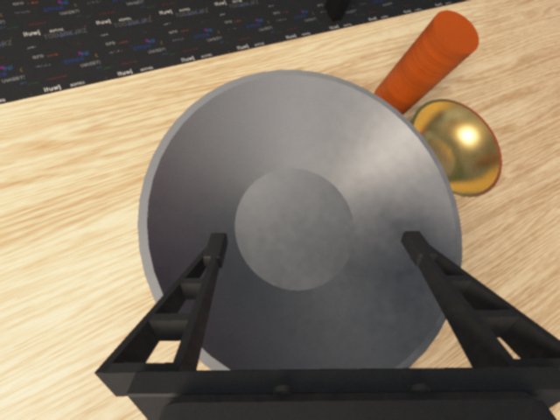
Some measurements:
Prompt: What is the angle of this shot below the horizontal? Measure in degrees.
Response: 72

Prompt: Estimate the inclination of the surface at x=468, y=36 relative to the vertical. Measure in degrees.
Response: 90

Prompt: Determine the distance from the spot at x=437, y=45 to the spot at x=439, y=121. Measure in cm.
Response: 8.4

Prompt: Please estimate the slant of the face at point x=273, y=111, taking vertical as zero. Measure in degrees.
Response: 42

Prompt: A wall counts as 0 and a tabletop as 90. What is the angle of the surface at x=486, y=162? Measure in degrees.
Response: 31

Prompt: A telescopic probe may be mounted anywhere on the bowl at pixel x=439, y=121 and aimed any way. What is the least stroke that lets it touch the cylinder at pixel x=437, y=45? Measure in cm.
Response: 0.6

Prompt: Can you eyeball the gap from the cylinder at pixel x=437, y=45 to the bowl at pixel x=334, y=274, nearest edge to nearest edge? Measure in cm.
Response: 4.8

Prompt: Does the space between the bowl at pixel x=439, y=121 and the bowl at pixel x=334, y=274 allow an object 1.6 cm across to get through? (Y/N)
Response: Y

